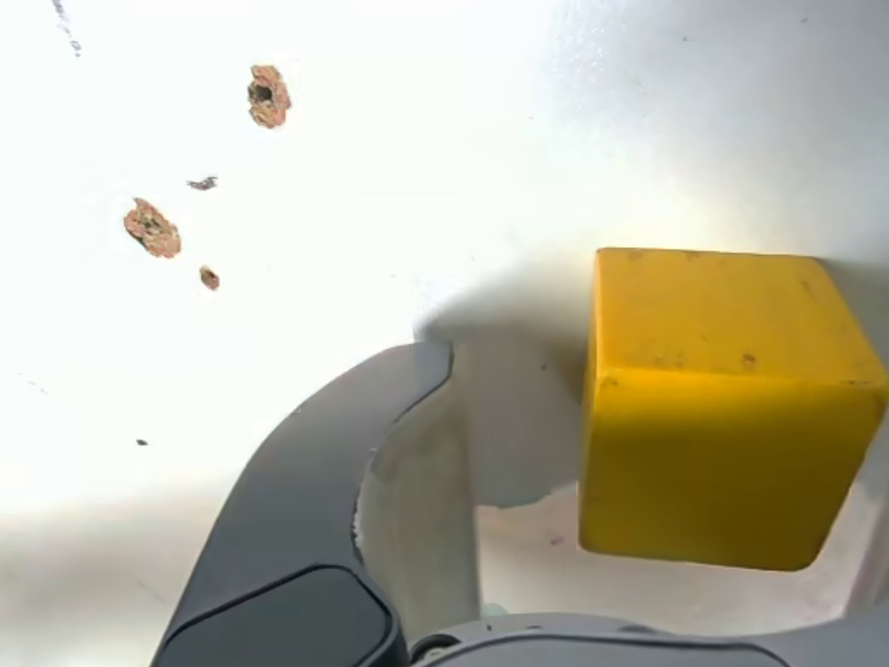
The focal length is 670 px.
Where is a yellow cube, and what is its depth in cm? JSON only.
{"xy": [724, 415], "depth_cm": 9.2}
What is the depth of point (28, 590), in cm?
23.5
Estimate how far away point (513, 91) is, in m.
0.11
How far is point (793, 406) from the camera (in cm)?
9.0
